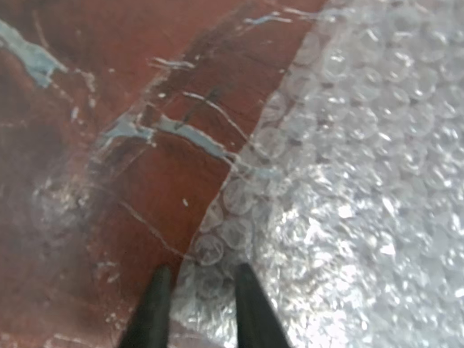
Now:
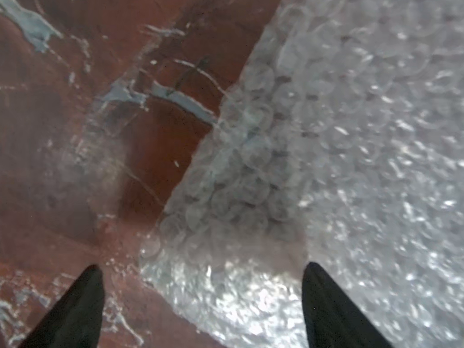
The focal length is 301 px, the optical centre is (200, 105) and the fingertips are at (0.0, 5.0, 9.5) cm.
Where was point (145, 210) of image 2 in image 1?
[150, 256]
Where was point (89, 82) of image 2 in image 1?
[93, 117]
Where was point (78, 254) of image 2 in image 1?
[75, 310]
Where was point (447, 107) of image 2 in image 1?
[457, 130]
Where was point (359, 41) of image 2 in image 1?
[371, 68]
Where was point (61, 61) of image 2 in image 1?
[64, 96]
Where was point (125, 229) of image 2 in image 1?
[129, 278]
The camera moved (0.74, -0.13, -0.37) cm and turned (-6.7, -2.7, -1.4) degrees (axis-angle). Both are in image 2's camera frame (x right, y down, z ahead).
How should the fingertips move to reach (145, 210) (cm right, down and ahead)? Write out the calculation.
In image 1: (150, 256)
Lens distortion: small
Corrected for the turn = (150, 256) rotated by (6.7, 2.7, 1.4) degrees = (164, 212)
Disparity in x = 164 − 145 = 19 px
Pixels from centre = 164 − 200 = -36 px
Depth = (focal length × move right − pixels from centre × move ahead) ÷ disparity = (301 × 0.74 − (-36) × (-0.37)) ÷ 19 = (222.74 − 13.32) ÷ 19 = 209.42 ÷ 19 = 11.0 cm
Right of the camera ≈ -2.1 cm
Down from the camera ≈ 3.6 cm
Offset = (right, down, depth) − fingertips = (-2.1, 3.6, 11.0) − (0.0, 5.0, 9.5) = (-2.1, -1.4, 1.5) cm
Between the fingers? no
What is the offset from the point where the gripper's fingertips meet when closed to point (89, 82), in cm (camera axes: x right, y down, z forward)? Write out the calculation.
In image 1: (93, 117)
Lens distortion: small
Corrected for the turn = (93, 117) rotated by (6.7, 2.7, 1.4) degrees = (109, 79)
Disparity in x = 109 − 89 = 20 px
Pixels from centre = 109 − 200 = -91 px
Depth = (focal length × move right − pixels from centre × move ahead) ÷ disparity = (301 × 0.74 − (-91) × (-0.37)) ÷ 20 = (222.74 − 33.67) ÷ 20 = 189.07 ÷ 20 = 9.5 cm
Right of the camera = (x − centre x) × depth ÷ focal length = (89 − 200) × 9.5 ÷ 301 = -3.5 cm
Down from the camera = (y − centre y) × depth ÷ focal length = (82 − 105) × 9.5 ÷ 301 = -0.7 cm
Offset = (right, down, depth) − fingertips = (-3.5, -0.7, 9.5) − (0.0, 5.0, 9.5) = (-3.5, -5.7, 0.0) cm
Between the fingers? no
